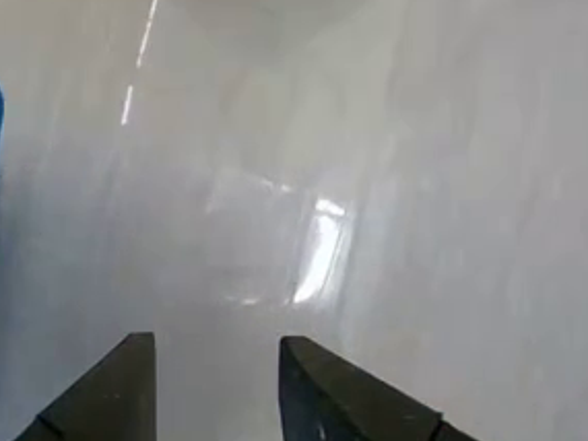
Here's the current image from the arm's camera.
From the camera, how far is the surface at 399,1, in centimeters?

23.1

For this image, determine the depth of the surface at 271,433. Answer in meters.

0.209

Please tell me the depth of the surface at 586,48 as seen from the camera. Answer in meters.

0.241

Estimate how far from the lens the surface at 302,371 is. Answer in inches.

3.6

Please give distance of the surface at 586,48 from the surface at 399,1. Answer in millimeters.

63

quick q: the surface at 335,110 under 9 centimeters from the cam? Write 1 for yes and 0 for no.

0

